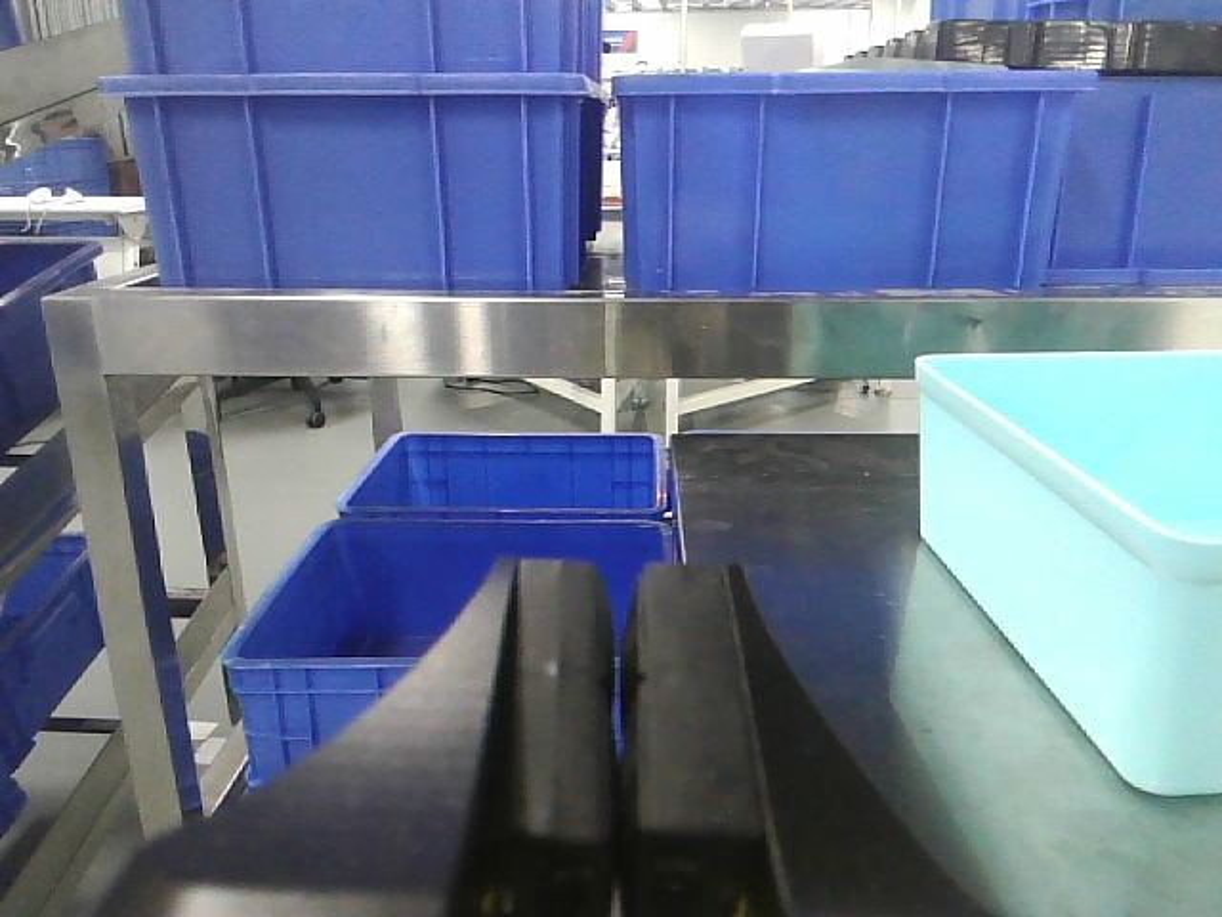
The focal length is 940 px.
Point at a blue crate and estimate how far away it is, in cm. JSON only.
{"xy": [766, 180], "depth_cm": 70.8}
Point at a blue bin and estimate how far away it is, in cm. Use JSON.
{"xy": [319, 180], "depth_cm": 70.4}
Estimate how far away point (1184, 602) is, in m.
0.30
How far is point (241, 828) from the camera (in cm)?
6.3
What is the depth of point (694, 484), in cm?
60.7
